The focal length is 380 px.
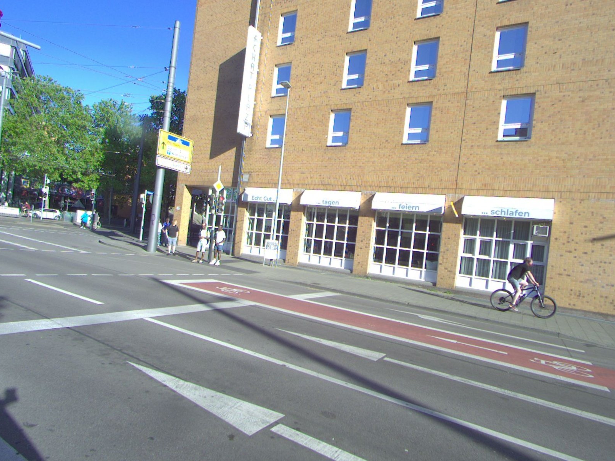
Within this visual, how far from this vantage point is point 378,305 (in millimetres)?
11389

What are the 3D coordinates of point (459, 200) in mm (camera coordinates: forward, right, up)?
(15976, 6317, 1207)

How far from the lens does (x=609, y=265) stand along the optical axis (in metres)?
13.4

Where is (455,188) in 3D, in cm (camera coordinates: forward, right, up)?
(1609, 619, 170)

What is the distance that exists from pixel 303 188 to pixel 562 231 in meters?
11.4

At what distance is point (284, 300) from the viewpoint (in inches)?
389

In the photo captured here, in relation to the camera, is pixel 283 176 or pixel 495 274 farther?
pixel 283 176

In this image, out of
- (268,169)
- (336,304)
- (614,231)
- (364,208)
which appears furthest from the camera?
(268,169)

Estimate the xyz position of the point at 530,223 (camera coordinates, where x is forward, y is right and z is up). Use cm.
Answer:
(1499, 869, 25)

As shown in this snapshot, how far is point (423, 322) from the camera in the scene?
935 cm

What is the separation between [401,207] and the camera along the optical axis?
16772 mm

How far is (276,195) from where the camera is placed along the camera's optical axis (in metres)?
20.3

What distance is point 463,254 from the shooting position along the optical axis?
15947mm

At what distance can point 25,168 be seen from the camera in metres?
52.6

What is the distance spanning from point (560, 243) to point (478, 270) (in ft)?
9.85

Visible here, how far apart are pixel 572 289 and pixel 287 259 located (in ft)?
40.3

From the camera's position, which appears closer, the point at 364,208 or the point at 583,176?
the point at 583,176

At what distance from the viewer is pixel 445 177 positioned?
16.3 m

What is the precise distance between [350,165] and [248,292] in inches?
399

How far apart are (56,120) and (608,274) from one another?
208 ft

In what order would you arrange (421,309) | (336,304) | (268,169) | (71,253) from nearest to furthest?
(336,304), (421,309), (71,253), (268,169)

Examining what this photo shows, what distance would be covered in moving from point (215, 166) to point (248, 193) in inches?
137

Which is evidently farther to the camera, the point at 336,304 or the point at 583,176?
the point at 583,176
